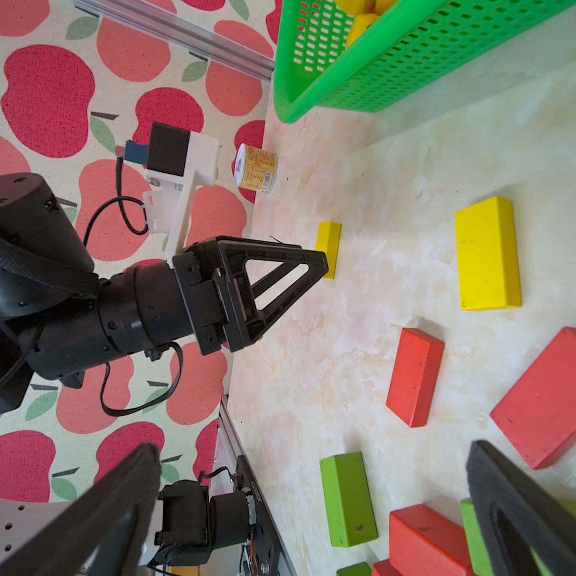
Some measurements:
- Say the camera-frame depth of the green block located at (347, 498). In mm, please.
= 268
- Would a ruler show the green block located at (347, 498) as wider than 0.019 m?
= Yes
